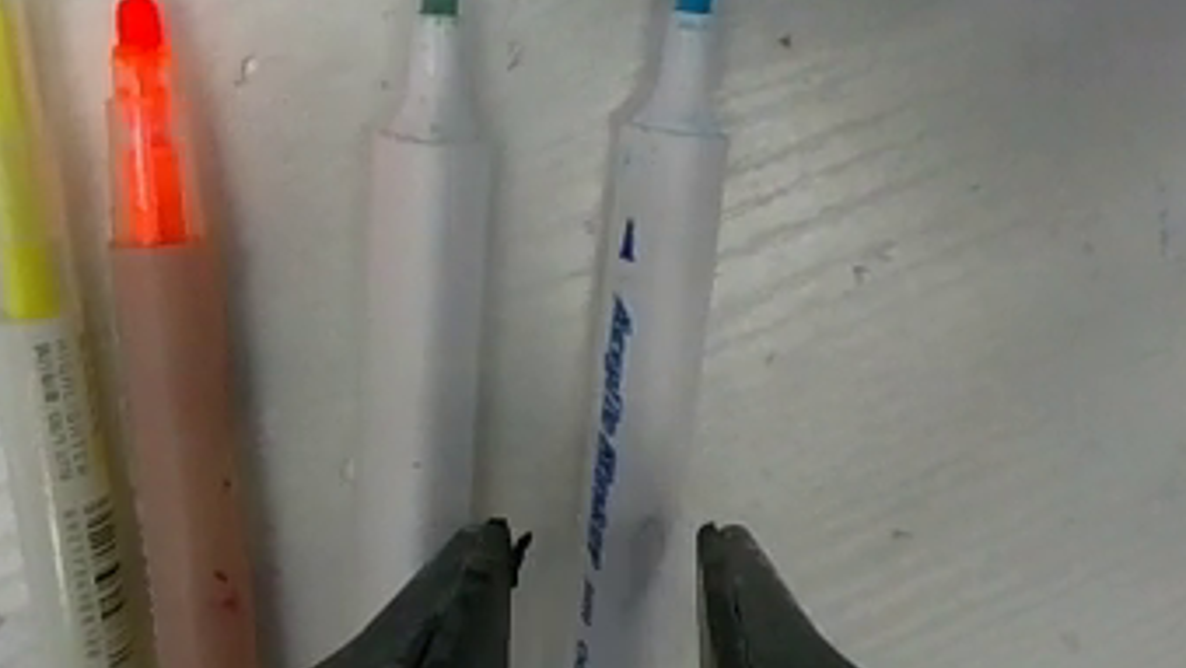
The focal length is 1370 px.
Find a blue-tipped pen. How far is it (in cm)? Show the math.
Pixel: (634, 351)
Endpoints: (594, 398), (699, 409)
Size in the image = √((699 − 594)² + (409 − 398)²) = 106 px
Physical size ≈ 1.3 cm
Depth = focal length × physical size / size in the image = 1370 × 1.3 / 106 = 16.8 cm
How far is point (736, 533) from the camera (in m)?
0.143
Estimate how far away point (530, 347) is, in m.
0.165
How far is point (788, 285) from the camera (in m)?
0.170
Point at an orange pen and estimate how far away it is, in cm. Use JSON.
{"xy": [173, 351], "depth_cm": 14.7}
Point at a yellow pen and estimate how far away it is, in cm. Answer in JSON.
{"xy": [22, 320], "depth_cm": 14.3}
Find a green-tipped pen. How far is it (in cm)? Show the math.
Pixel: (425, 285)
Endpoints: (364, 279), (486, 284)
Size in the image = √((486 − 364)² + (284 − 279)²) = 122 px
Physical size ≈ 1.4 cm
Depth = focal length × physical size / size in the image = 1370 × 1.4 / 122 = 15.7 cm
